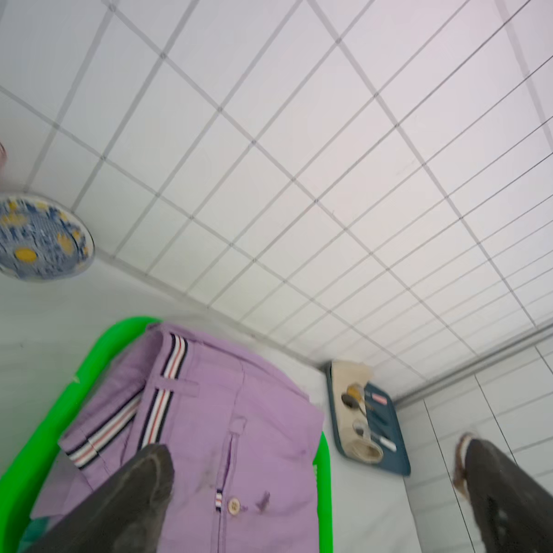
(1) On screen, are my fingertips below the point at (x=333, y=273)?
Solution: yes
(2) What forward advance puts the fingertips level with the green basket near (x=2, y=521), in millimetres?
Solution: 61
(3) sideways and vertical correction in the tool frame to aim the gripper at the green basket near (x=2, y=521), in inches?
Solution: left 8.4 and down 6.3
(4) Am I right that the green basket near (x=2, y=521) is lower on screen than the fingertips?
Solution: yes
